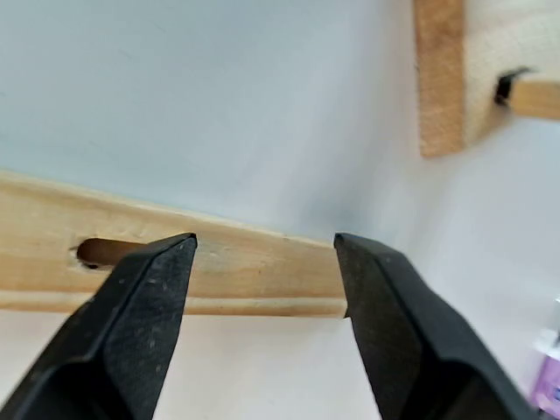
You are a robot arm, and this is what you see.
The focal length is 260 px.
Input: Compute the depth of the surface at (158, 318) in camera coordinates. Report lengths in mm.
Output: 71 mm
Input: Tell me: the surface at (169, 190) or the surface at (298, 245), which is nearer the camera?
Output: The surface at (169, 190)
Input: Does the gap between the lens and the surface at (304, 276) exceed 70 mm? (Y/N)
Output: Y
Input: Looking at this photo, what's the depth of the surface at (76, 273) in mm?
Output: 87 mm
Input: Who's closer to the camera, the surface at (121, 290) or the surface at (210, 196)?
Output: The surface at (121, 290)
